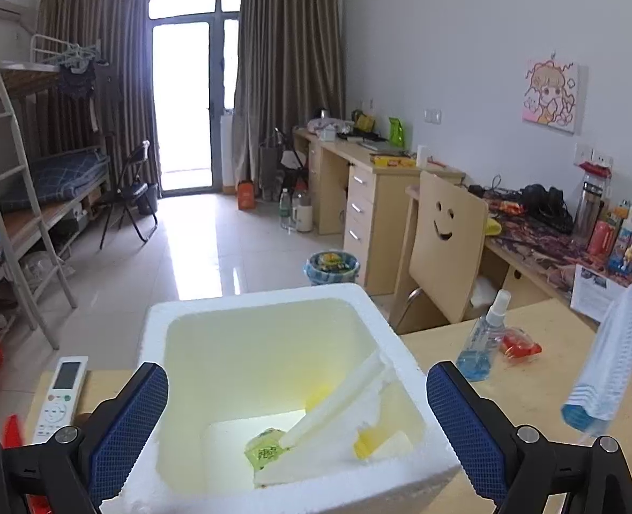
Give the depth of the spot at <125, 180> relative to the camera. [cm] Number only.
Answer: 269.6
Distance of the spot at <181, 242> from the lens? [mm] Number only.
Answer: 2401
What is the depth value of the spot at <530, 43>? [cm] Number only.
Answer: 100.4
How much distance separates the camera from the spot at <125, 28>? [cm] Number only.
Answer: 229.0
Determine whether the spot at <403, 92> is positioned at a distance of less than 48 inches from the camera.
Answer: no
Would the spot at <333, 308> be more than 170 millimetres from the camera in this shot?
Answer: yes
